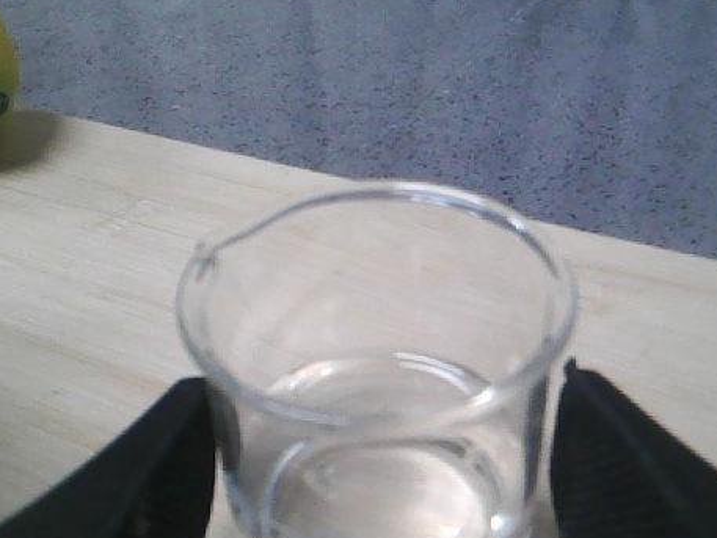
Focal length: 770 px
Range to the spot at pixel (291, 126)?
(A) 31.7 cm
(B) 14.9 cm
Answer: A
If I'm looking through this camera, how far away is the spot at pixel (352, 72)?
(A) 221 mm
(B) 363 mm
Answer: B
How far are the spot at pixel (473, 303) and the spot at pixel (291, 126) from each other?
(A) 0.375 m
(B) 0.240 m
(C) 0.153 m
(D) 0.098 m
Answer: C
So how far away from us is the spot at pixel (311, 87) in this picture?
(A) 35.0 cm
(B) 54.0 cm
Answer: A
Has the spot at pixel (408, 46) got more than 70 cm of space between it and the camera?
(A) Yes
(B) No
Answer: B
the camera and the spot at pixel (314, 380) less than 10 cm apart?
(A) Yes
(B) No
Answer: B
